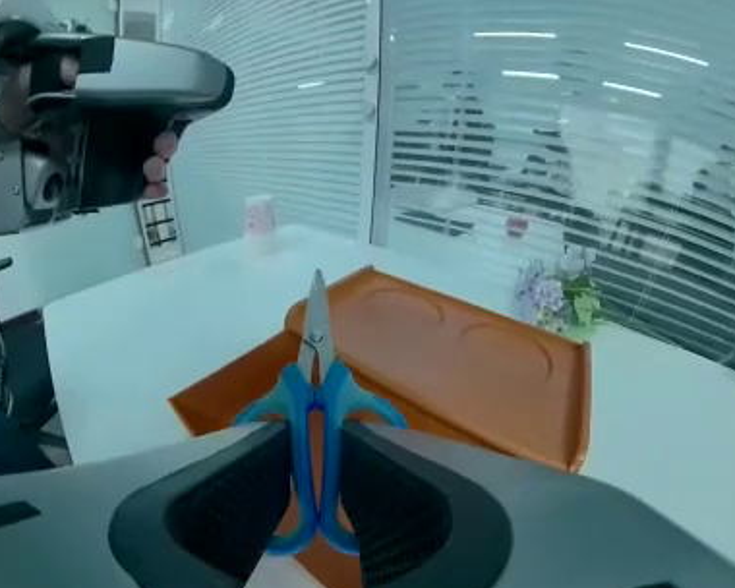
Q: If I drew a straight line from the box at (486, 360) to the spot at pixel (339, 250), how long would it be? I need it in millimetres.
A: Approx. 423mm
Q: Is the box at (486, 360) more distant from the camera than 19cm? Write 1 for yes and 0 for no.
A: 1
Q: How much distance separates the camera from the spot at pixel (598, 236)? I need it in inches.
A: Approx. 16.7in
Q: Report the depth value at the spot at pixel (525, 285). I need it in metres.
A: Approx. 0.453m
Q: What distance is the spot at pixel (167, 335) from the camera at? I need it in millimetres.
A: Approx. 318mm
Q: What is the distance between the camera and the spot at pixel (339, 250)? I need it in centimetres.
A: Approx. 60.7cm
